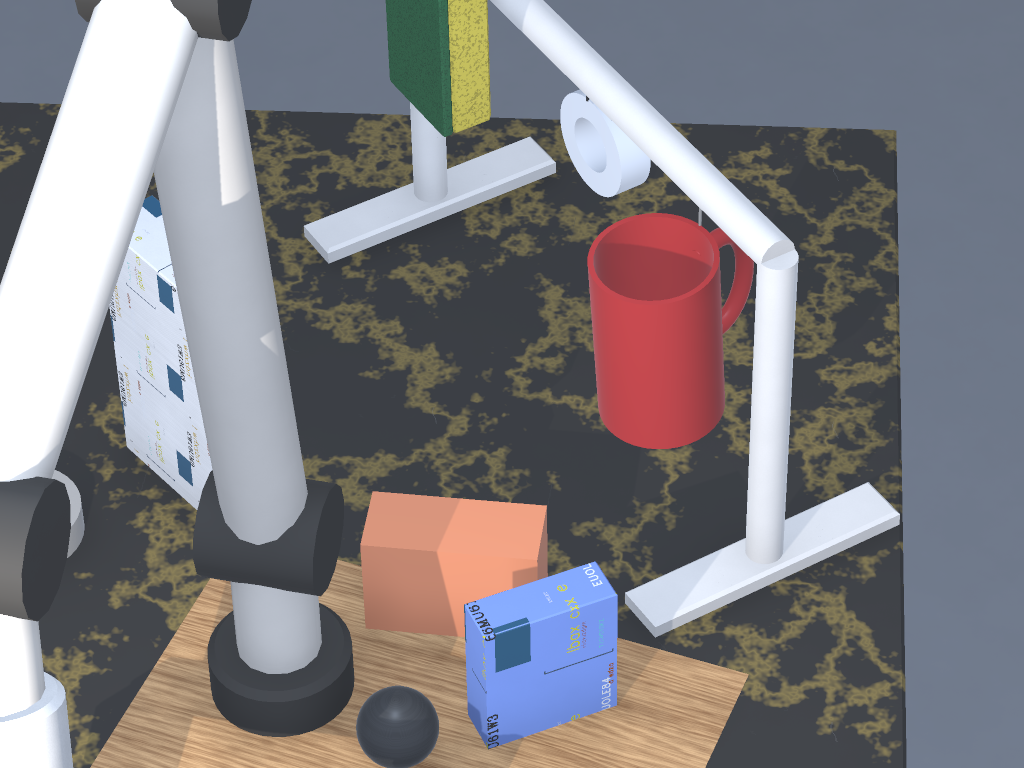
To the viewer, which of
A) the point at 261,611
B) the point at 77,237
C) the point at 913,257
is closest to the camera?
the point at 77,237

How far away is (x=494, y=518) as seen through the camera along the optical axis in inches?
73.63

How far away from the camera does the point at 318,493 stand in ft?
5.802

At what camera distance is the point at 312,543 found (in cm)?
175.6

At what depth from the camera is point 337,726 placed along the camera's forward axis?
72.83 inches

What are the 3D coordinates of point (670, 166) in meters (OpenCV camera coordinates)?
(0.082, -0.112, 1.826)

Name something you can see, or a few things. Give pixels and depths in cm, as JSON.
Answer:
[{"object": "box", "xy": [541, 654], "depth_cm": 180.4}, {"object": "ball", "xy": [397, 727], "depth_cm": 179.9}]

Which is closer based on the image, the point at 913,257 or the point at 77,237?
the point at 77,237

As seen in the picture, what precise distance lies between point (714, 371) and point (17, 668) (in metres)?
0.545

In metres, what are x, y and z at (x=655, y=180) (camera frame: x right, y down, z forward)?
(0.088, -0.125, 2.173)

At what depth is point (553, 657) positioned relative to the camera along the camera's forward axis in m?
1.810

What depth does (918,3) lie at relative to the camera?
3.738 metres

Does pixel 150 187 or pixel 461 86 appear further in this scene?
pixel 150 187

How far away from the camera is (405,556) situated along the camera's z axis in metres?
1.859

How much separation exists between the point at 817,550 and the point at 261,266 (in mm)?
443

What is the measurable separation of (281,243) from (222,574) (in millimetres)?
399

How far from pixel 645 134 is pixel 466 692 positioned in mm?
308

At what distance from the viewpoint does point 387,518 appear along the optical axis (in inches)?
73.68
